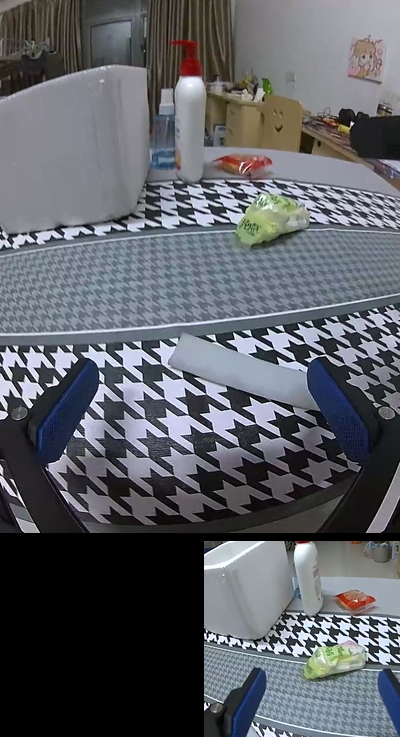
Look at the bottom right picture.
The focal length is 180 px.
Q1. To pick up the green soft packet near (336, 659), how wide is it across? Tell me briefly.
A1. I'd say 4.1 centimeters.

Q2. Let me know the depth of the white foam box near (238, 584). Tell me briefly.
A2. Close to 25.0 centimeters.

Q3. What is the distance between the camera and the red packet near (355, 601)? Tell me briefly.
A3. That's 35.6 centimeters.

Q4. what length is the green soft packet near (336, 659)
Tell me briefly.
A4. close to 9.2 centimeters

